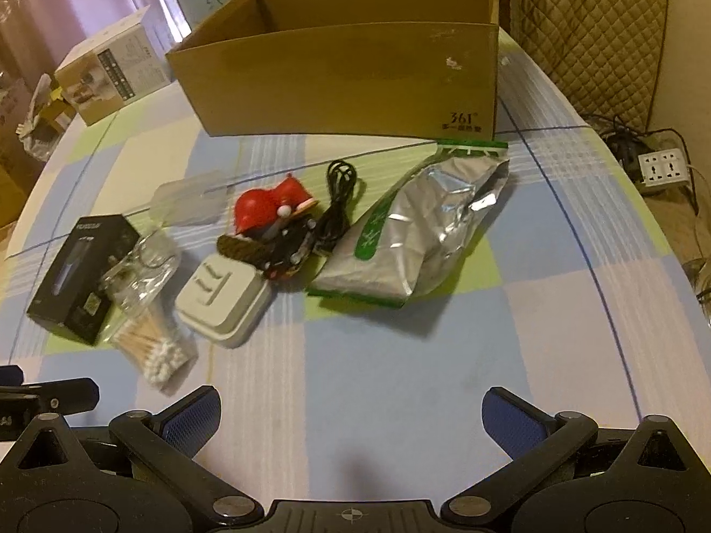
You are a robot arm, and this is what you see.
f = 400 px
the silver-green foil pouch physical width - 7.2 centimeters
distance camera to the white power strip - 60.3 centimeters
the silver-green foil pouch depth value - 26.3 centimeters
